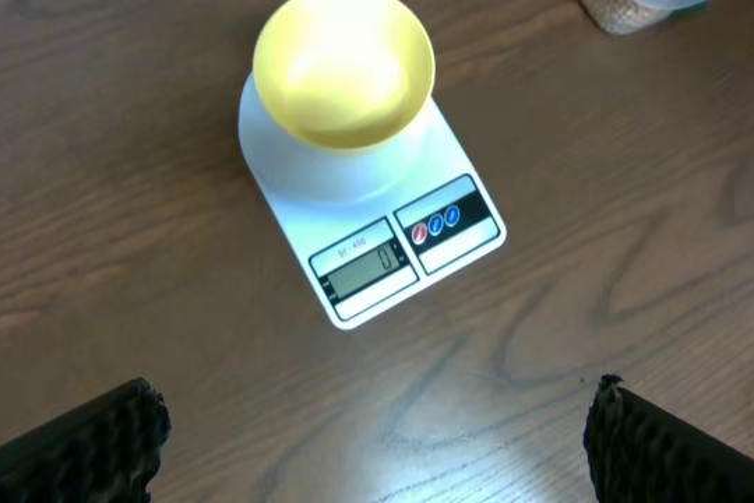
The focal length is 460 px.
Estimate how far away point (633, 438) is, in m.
0.083
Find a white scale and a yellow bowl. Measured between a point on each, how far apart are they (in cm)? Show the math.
White scale: at (387, 215), depth: about 34.4 cm
Yellow bowl: at (344, 60), depth: about 33.7 cm
Difference in the image plane: about 11.9 cm
Depth difference = 34.4 - 33.7 = 0.7 cm
Total distance = sqrt(difference in the image plane^2 + depth difference^2) = sqrt(11.9^2 + 0.7^2) = 11.9 cm
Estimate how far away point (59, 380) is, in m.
0.339
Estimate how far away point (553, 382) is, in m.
0.348
